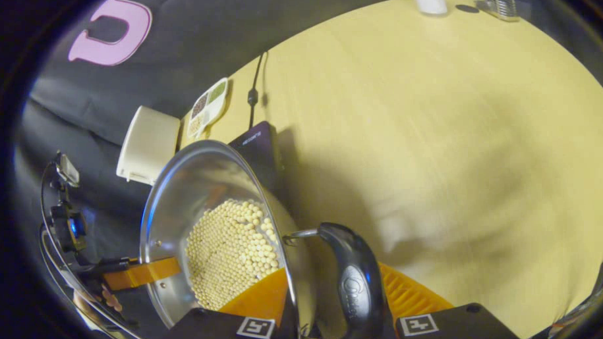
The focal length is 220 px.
How far does the cooktop @ (x=261, y=147) lie from the point of view of this shot? Use cm. Reply in plain English.
Answer:
About 28.3 cm.
Tell me how far into the scene the pot @ (x=186, y=189) sits, measured from the camera. Use cm. Reply in plain English.
Answer:
The depth is 26.8 cm.
How far from the camera would you say the point at (x=235, y=224) is? Use cm. Reply in plain English.
Answer:
I'd estimate 24.5 cm.
How far is the point at (x=405, y=227) from where the picture was taken? Use cm. Reply in plain English.
Answer:
The point at (x=405, y=227) sits about 20.3 cm away.
What's the camera depth reading for the point at (x=487, y=182)? Use cm. Reply in plain English.
Answer:
Roughly 16.5 cm from the viewpoint.
